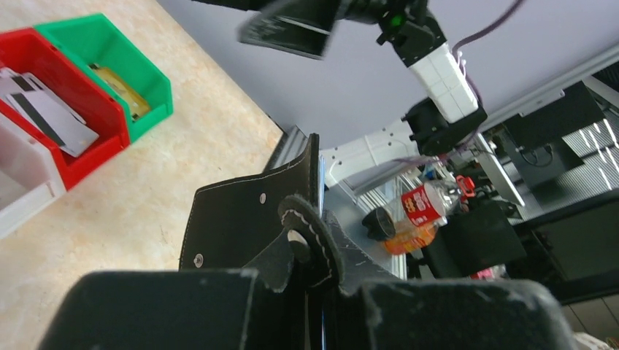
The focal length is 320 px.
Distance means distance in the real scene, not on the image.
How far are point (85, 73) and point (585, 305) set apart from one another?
5008mm

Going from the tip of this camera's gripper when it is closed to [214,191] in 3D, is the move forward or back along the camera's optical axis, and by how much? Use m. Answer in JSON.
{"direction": "forward", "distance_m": 0.075}

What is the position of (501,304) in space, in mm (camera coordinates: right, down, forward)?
(19, 13, 31)

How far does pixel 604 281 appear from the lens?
3631 mm

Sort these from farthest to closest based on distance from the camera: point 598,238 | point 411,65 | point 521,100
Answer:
point 598,238, point 521,100, point 411,65

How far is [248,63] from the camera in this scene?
0.874 meters

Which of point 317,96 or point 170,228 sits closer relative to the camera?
point 170,228

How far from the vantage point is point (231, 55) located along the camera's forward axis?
0.866 meters

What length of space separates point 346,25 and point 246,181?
0.692 metres

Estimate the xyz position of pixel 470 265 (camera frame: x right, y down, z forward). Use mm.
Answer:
(1318, 769, 2652)

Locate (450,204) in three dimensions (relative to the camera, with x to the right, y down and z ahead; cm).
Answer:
(37.9, 8.2, 87.6)

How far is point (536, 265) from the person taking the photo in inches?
161.23

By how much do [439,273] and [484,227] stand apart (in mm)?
702

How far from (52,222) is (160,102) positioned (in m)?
0.263

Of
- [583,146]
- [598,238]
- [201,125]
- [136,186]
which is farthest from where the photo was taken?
[583,146]

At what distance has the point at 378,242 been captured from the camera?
1009 millimetres

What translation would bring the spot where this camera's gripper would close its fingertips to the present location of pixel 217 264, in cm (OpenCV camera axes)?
(-6.2, 3.8, 5.1)

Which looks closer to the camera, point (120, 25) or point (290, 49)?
point (290, 49)

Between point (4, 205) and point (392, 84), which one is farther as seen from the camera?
point (392, 84)

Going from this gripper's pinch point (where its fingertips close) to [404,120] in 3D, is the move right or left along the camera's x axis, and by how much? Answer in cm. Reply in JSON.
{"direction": "right", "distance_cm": 16.8}

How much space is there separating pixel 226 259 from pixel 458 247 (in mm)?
2917

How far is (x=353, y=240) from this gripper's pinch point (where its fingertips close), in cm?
77.9

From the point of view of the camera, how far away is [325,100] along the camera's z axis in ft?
2.962

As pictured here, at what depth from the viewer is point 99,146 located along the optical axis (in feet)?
1.412

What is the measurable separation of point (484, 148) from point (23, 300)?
3.722ft

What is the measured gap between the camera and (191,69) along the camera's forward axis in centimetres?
72.8

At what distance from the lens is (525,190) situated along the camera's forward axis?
4433 mm
